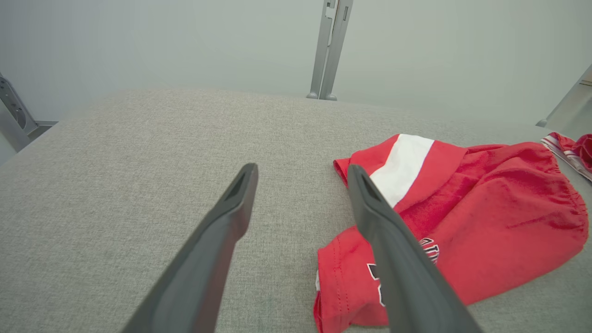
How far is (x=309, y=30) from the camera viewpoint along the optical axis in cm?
66.0

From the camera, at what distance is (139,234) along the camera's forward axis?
0.20 m

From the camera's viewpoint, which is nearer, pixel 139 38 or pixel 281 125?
pixel 281 125

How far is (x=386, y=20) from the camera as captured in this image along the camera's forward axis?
2.135 ft

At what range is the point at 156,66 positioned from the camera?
0.69 metres

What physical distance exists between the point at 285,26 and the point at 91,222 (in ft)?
2.13

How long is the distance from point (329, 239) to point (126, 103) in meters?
0.39

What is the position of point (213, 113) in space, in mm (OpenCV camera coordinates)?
(-130, -74, 360)

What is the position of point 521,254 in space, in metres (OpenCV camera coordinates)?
(0.219, 0.093, 0.208)

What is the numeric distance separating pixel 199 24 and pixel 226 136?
19.77 inches

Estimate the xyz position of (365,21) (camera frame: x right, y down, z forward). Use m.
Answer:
(0.204, -0.400, 0.651)

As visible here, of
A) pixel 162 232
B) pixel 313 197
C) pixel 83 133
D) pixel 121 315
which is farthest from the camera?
pixel 83 133

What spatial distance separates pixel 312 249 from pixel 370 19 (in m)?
0.69

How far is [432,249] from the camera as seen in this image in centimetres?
18.5

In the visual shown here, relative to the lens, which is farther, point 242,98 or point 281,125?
point 242,98

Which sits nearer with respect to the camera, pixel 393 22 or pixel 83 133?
pixel 83 133

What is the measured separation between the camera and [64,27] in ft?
1.97

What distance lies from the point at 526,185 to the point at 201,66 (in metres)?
0.79

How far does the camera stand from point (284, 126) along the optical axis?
0.35 meters

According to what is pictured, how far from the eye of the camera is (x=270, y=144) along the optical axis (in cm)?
31.1

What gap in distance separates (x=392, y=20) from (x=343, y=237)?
70.4 centimetres

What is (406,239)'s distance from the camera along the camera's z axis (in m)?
0.07

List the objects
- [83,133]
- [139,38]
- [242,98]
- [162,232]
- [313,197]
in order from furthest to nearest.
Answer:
[139,38]
[242,98]
[83,133]
[313,197]
[162,232]
